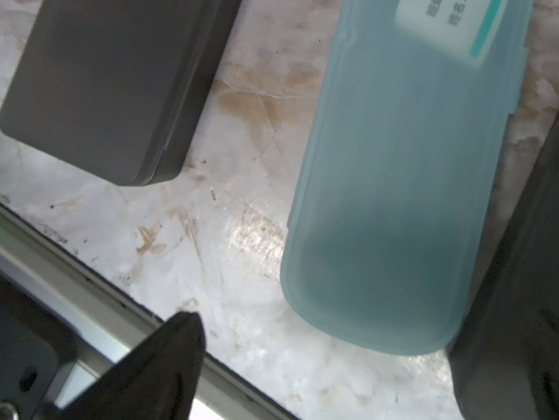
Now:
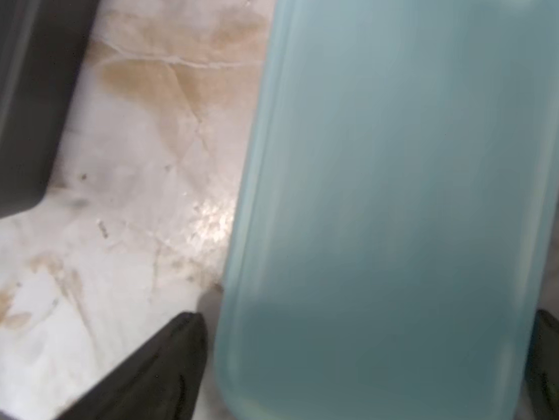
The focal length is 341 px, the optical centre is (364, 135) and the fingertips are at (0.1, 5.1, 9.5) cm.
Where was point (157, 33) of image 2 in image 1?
[254, 76]
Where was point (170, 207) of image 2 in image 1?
[254, 183]
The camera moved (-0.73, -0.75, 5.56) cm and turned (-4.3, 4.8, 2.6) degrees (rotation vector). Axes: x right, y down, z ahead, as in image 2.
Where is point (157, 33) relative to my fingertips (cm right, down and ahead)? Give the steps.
In image 1: (254, 76)
Lens distortion: small
With the camera's turn undone = (254, 76) rotated by (4.3, -4.8, -2.6) degrees = (216, 53)
Parallax in x = 216 - 157 = 59 px
Pixels from centre = 216 - 364 = -148 px
Depth = (focal length * move right - pixels from centre * move ahead) / parallax = (341 * (-0.73) - (-148) * 5.56) / 59 = (-248.93 - (-822.88)) / 59 = 573.95 / 59 = 9.7 cm
Right of the camera ~ -5.9 cm
Down from the camera ~ -2.7 cm
From the fingertips = (right, down, depth) - fingertips = (-5.9, -2.7, 9.7) - (0.1, 5.1, 9.5) = (-6.0, -7.8, 0.2) cm
Between the fingers? no
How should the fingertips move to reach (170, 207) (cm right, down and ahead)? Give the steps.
In image 1: (254, 183)
Lens distortion: small
With the camera's turn undone = (254, 183) rotated by (4.3, -4.8, -2.6) degrees = (224, 164)
Parallax in x = 224 - 170 = 54 px
Pixels from centre = 224 - 364 = -140 px
Depth = (focal length * move right - pixels from centre * move ahead) / parallax = (341 * (-0.73) - (-140) * 5.56) / 54 = (-248.93 - (-778.4)) / 54 = 529.47 / 54 = 9.8 cm
Right of the camera ~ -5.6 cm
Down from the camera ~ 1.9 cm
From the fingertips = (right, down, depth) - fingertips = (-5.6, 1.9, 9.8) - (0.1, 5.1, 9.5) = (-5.7, -3.2, 0.3) cm
Between the fingers? no
